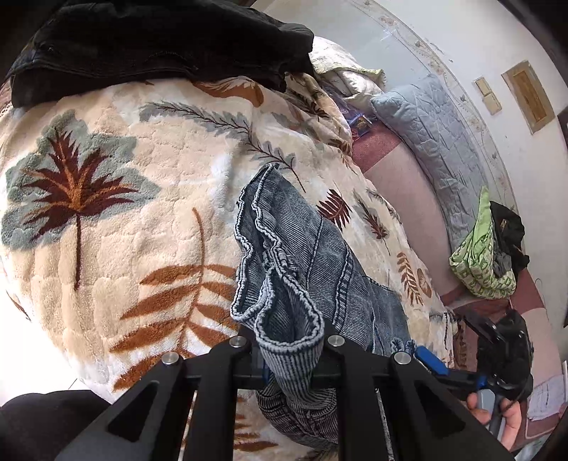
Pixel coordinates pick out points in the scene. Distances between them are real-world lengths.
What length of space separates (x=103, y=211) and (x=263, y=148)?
0.684 feet

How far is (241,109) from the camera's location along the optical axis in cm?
24.6

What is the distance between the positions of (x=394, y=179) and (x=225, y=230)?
2.066 ft

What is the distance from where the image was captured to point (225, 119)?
0.765 feet

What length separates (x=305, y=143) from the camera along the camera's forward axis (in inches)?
12.33

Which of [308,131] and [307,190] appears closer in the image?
[307,190]

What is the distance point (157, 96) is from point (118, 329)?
9.28 inches

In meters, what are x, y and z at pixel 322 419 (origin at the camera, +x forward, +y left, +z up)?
(0.103, -0.025, -0.111)

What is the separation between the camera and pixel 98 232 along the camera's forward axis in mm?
101

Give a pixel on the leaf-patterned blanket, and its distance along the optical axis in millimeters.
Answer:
(125, 184), 123 millimeters

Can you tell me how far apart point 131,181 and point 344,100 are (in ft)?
2.166

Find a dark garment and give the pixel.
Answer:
[159, 46]

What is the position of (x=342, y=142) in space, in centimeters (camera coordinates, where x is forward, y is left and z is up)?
(51.3, -15.5, 26.5)

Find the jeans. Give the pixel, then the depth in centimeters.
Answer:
(301, 255), 16.5 centimeters

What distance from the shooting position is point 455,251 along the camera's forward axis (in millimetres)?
602

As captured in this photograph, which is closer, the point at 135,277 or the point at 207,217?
the point at 135,277

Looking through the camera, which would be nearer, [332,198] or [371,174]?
[332,198]

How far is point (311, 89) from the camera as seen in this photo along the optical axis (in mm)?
536

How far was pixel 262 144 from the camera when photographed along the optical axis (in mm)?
266

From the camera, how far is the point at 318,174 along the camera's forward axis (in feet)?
1.137
